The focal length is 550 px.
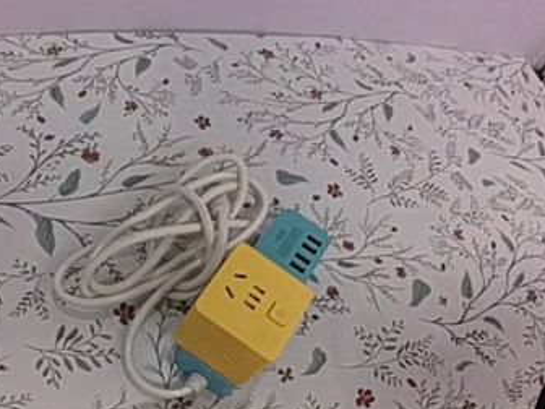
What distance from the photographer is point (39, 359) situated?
1.150 feet

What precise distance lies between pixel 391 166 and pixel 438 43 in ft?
0.943

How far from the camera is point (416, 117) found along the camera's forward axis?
2.106 feet

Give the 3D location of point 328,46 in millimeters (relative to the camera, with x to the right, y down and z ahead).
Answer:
(73, -196, 672)

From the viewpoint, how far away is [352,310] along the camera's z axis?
1.506 feet

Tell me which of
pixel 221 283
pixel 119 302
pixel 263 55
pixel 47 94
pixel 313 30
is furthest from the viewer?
pixel 313 30

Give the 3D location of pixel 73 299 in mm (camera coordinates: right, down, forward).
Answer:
(-138, 67, 365)

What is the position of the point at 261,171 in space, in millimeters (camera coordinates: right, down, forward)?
(-10, -31, 515)

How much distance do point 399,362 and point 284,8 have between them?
0.409 meters

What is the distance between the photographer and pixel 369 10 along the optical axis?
66.5 cm

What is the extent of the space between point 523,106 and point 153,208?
0.596 meters

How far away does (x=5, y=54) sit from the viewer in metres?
0.500

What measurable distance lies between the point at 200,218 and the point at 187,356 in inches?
3.94

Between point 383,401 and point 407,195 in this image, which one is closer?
point 383,401

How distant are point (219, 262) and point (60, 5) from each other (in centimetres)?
32.2

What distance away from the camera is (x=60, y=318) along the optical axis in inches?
14.67

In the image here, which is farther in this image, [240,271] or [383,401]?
[383,401]

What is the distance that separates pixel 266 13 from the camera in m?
0.619

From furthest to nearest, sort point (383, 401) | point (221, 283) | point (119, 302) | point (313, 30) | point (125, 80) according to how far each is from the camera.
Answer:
point (313, 30)
point (125, 80)
point (383, 401)
point (119, 302)
point (221, 283)

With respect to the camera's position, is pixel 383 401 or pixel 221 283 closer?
pixel 221 283

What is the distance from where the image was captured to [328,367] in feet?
1.382

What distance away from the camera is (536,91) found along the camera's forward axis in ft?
2.617

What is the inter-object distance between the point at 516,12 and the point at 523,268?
41.1cm
